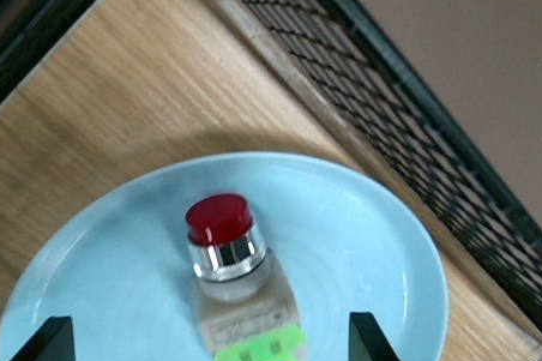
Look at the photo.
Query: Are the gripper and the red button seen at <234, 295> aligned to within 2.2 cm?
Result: Yes
